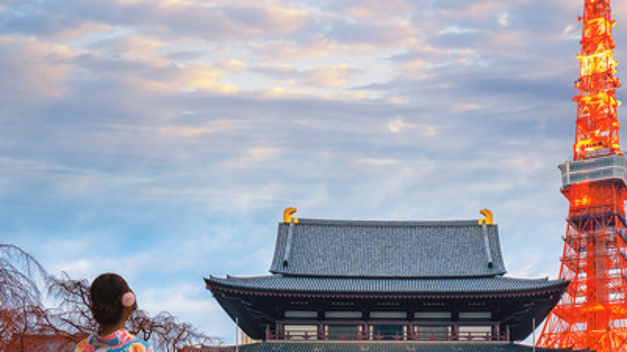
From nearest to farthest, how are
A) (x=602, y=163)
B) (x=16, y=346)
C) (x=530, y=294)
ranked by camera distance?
(x=16, y=346) → (x=530, y=294) → (x=602, y=163)

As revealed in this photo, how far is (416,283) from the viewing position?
4455 cm

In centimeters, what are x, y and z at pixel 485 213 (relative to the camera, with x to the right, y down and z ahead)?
(853, 187, 5030)

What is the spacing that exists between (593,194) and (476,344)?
2659 cm

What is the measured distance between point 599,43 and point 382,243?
28700 millimetres

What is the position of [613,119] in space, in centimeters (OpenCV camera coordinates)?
(2027, -379, 6784)

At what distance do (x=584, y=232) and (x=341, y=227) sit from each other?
69.2ft

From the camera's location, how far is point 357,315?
144ft

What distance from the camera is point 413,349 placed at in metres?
42.6

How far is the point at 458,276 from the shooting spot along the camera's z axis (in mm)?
46003

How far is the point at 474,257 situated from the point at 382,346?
783cm

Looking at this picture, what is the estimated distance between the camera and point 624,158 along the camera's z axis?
215ft

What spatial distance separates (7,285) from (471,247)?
34952 mm

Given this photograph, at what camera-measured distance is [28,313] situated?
1797 cm

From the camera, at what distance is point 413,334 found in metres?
43.3

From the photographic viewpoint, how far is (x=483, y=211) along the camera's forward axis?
5040cm

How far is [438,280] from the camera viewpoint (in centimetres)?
4523

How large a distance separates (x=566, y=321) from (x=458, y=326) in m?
18.8

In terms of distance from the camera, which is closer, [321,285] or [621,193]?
[321,285]

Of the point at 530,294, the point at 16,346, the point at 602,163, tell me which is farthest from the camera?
the point at 602,163

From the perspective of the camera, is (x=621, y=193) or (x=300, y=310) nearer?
(x=300, y=310)

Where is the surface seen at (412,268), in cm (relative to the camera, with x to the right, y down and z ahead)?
(463, 433, 4786)

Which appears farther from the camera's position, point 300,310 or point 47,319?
point 300,310
